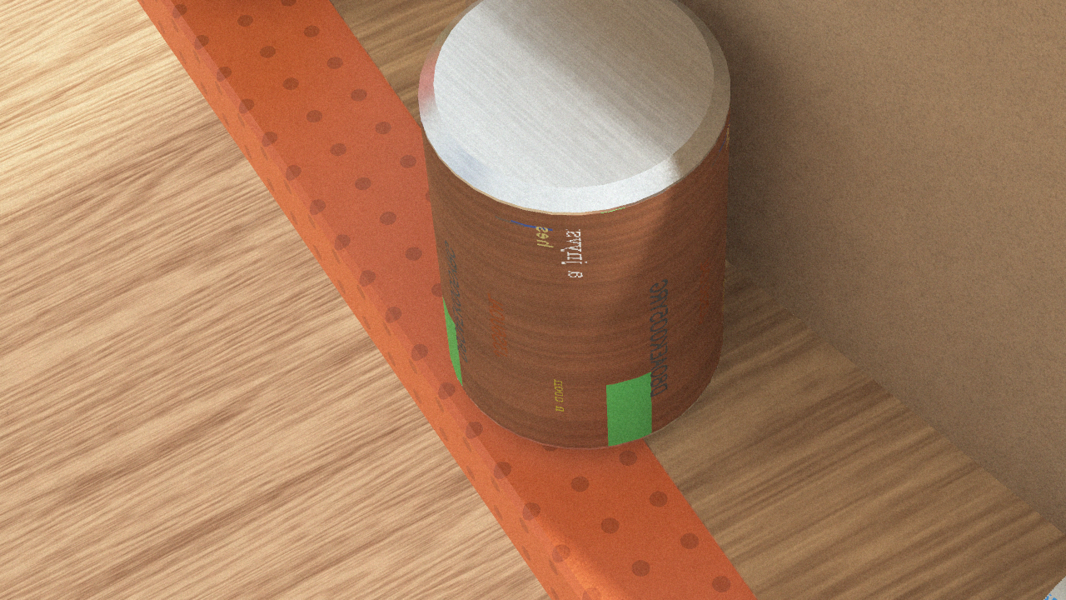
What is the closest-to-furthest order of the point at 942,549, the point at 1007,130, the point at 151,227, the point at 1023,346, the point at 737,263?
the point at 1007,130
the point at 1023,346
the point at 942,549
the point at 737,263
the point at 151,227

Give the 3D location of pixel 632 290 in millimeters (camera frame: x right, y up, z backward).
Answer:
(24, 2, -595)

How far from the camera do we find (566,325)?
0.603 metres

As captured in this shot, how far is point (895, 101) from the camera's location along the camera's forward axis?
57.3cm

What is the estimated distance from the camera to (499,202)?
1.872 ft

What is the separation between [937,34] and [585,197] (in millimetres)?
87

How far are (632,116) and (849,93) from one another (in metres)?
0.053

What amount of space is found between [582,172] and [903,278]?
0.323 feet

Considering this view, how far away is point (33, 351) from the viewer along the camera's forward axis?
1731mm

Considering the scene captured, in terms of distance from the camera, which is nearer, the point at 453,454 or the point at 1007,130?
the point at 1007,130

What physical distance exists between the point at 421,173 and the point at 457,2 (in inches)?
2.56

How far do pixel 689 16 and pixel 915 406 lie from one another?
0.129 metres

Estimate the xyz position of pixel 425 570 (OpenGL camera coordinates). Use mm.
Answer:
(-70, -176, -1617)

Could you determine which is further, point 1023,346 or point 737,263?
point 737,263

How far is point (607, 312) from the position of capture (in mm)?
600

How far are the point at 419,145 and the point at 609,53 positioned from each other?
0.460 ft

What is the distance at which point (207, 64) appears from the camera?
29.20 inches

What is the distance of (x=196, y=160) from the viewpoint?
5.985ft

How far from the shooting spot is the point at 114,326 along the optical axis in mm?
1741

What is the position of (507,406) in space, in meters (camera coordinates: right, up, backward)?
(-0.007, -0.027, -0.643)

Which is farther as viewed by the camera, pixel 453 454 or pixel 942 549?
pixel 453 454

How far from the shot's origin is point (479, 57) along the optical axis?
1.933ft

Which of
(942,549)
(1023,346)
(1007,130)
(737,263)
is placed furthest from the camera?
(737,263)
